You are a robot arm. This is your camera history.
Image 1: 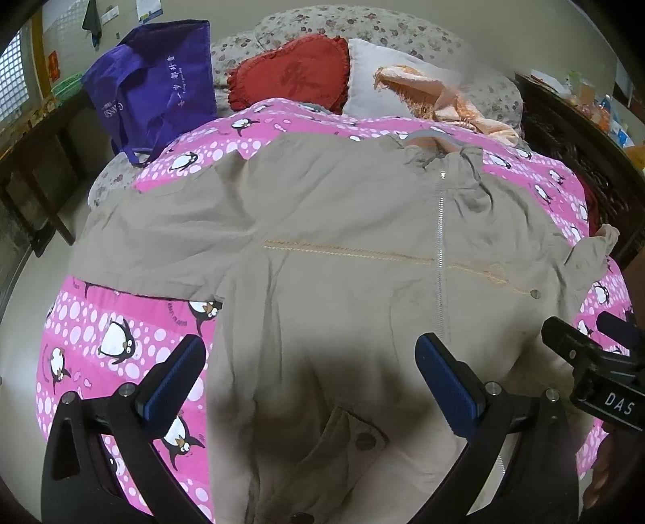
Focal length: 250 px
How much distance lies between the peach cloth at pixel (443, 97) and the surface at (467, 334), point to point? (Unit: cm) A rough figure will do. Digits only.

64

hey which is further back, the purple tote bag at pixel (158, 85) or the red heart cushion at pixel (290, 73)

red heart cushion

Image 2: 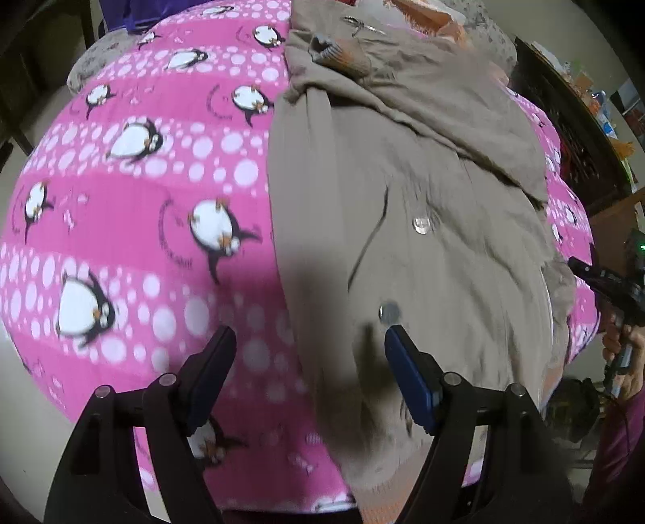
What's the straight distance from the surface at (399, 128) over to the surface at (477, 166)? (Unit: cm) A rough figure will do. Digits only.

13

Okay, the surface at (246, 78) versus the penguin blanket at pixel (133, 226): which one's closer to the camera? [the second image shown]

penguin blanket at pixel (133, 226)

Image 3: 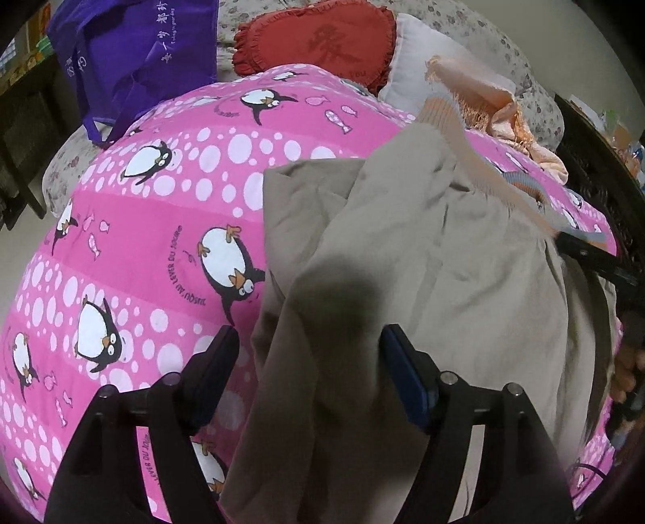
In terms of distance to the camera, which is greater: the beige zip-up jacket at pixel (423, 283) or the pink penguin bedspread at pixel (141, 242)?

pink penguin bedspread

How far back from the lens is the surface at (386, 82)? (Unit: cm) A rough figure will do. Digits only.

47

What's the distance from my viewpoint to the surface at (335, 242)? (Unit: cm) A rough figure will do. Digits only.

10

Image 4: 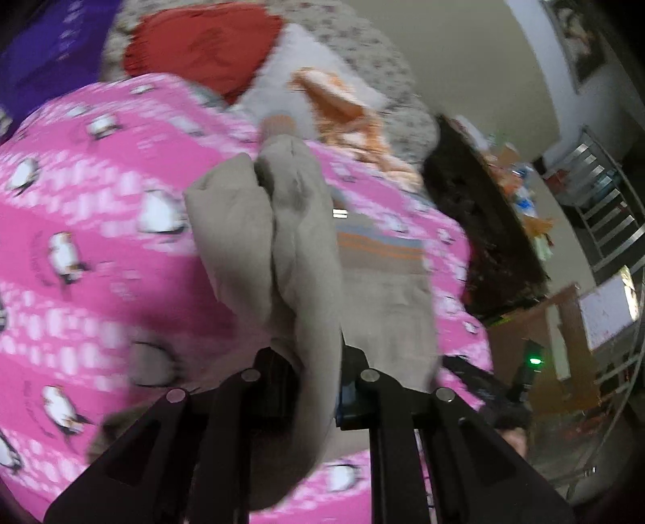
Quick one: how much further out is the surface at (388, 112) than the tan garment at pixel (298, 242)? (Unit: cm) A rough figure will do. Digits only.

68

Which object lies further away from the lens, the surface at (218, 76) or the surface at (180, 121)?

surface at (218, 76)

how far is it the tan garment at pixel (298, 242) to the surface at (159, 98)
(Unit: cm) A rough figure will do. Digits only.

34

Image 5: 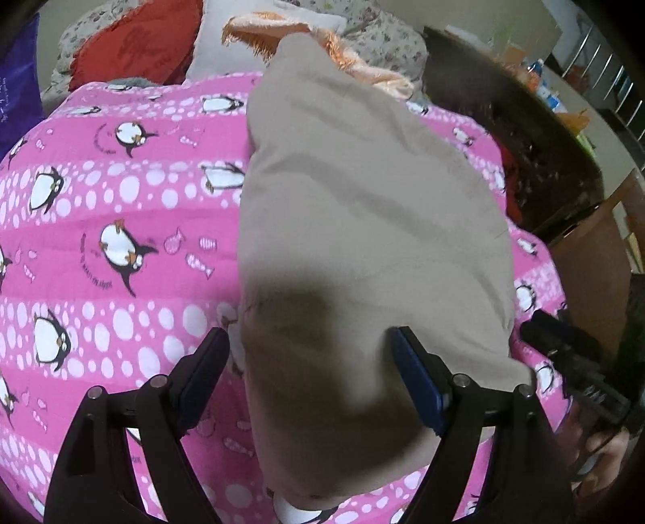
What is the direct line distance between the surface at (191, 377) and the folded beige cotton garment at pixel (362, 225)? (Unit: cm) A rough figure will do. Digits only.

11

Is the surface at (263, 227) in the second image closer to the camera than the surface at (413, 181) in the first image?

yes

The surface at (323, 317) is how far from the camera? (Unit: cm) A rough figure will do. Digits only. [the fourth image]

8

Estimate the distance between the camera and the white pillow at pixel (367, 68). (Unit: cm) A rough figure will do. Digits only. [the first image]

56

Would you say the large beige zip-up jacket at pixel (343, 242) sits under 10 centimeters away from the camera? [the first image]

no

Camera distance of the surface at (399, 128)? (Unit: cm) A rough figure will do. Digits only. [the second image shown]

21

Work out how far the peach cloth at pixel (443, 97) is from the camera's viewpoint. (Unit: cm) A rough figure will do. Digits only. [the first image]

49

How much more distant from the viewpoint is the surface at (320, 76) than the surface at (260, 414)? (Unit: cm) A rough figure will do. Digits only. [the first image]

45

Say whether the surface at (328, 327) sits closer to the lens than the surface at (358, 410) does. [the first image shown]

no

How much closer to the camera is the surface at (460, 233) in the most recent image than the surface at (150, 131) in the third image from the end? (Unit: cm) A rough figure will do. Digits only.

5

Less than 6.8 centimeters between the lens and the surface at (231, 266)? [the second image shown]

no

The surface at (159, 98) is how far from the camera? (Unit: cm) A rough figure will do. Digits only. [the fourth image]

24

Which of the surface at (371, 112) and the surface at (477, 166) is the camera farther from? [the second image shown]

surface at (477, 166)

